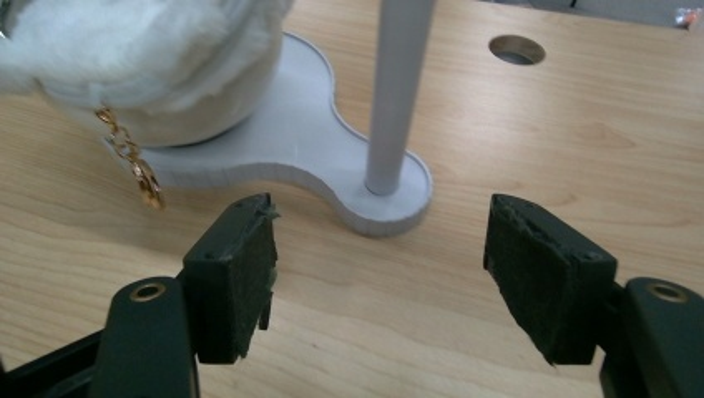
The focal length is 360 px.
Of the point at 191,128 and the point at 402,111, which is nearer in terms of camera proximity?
the point at 402,111

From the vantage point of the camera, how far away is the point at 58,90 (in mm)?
142

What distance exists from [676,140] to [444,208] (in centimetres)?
18.8

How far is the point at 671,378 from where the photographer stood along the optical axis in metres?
0.048

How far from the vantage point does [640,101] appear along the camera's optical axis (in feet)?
0.926

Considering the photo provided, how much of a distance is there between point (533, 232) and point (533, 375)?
0.386ft

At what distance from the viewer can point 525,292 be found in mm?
82

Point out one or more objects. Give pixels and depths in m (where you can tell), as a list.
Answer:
- stand [332,166]: 0.217 m
- shiny gold chain [132,163]
- fluffy white plush [141,57]: 0.124 m

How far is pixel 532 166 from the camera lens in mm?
238

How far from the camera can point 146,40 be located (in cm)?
12.4

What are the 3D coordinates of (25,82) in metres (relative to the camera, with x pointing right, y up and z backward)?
(-0.131, 0.047, -0.144)

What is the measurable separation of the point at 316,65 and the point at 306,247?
0.153 meters

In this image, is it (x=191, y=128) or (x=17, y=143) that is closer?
(x=191, y=128)

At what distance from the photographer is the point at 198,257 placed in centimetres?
6.6

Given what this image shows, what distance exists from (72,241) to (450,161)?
22.9 cm

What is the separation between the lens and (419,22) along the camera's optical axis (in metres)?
0.129

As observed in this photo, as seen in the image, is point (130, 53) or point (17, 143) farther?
point (17, 143)

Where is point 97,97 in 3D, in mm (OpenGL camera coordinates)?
(-97, 39, -136)
